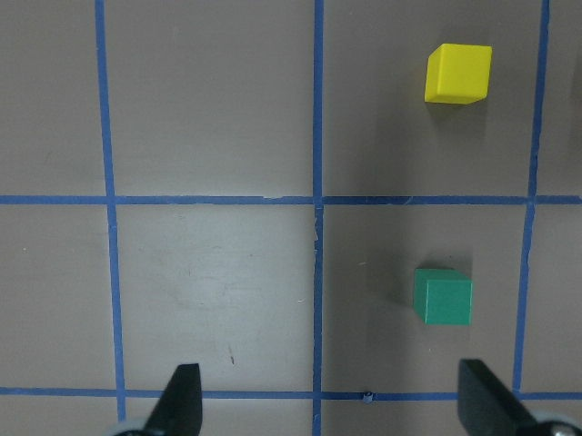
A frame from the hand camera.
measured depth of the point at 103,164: 48.4 cm
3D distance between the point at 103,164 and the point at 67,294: 16.4 cm
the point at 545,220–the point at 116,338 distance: 52.5 cm
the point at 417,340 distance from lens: 50.4 cm
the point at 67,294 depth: 50.6 cm
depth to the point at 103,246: 49.7 cm
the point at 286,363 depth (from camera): 51.1 cm
